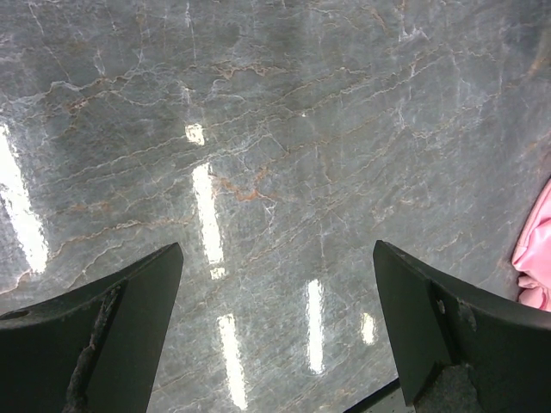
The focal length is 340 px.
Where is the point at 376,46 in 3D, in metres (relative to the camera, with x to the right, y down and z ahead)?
(0.074, -0.124, 0.258)

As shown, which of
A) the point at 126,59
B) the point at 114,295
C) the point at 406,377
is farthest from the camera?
the point at 126,59

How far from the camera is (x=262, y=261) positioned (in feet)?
0.88

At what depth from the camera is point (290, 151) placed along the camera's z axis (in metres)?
0.25

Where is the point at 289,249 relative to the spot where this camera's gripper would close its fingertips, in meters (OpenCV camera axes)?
(0.009, 0.015, 0.129)

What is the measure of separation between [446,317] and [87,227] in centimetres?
19.1

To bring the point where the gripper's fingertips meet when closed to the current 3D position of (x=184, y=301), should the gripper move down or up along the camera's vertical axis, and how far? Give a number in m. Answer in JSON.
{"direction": "down", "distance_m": 0.049}

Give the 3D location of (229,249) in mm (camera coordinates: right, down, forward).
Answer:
(-37, 31, 249)

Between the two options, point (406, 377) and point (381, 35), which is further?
point (381, 35)

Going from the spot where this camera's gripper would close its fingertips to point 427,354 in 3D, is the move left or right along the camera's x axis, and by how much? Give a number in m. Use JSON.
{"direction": "right", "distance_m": 0.043}

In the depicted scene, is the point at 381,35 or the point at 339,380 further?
the point at 339,380

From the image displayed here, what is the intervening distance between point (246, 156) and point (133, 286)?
14.5 centimetres

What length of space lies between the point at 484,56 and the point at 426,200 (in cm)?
15.0

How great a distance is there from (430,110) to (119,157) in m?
0.27

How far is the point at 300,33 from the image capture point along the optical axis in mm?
223

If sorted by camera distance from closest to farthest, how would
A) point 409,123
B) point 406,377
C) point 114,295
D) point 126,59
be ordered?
point 114,295
point 406,377
point 126,59
point 409,123

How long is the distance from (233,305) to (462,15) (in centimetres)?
31.6

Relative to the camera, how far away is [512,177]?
42.6cm

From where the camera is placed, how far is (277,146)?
0.24m

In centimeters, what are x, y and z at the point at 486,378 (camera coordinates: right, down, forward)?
(4.2, 3.5, 6.8)

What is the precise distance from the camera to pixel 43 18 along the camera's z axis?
0.518ft

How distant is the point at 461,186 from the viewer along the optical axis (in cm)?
37.4

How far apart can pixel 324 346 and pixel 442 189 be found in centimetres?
20.6

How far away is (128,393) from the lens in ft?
0.32

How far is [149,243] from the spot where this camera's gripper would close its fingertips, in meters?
0.11

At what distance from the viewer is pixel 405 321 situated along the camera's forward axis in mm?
112

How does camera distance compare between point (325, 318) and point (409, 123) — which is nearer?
point (409, 123)
